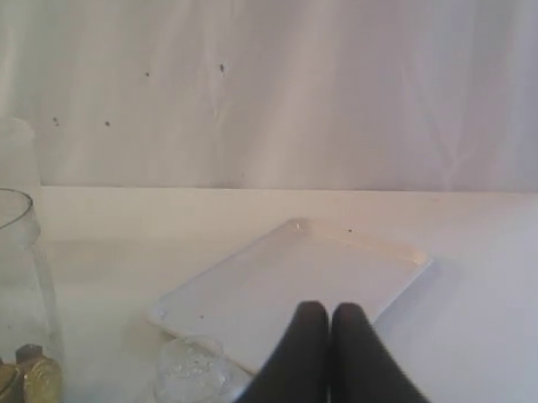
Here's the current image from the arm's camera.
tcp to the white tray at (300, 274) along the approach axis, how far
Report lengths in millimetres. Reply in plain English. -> I'd say 396 millimeters.
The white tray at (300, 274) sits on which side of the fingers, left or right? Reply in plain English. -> left
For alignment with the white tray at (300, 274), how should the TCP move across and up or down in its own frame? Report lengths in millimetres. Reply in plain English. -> Shift 18 millimeters to the left and 180 millimeters down.
